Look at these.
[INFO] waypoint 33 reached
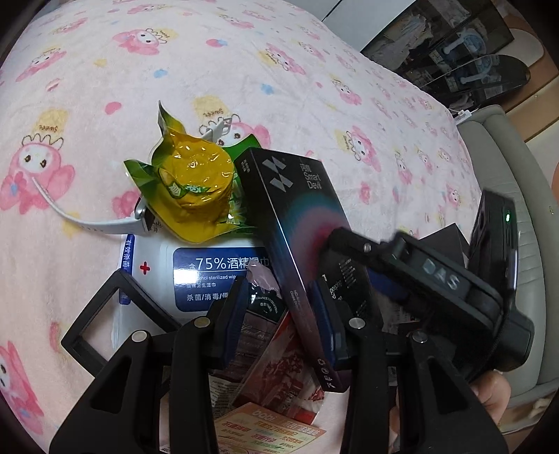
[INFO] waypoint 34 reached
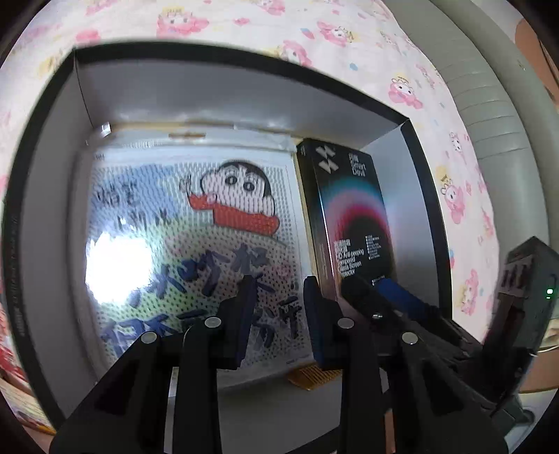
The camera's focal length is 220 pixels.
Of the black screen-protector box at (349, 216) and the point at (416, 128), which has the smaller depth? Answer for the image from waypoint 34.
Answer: the black screen-protector box at (349, 216)
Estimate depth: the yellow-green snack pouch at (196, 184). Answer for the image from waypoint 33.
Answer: 11.1 centimetres
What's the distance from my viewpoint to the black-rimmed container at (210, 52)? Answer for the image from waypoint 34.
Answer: 8.7 centimetres
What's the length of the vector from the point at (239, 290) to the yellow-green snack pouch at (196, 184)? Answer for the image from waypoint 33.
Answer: 6.1 centimetres
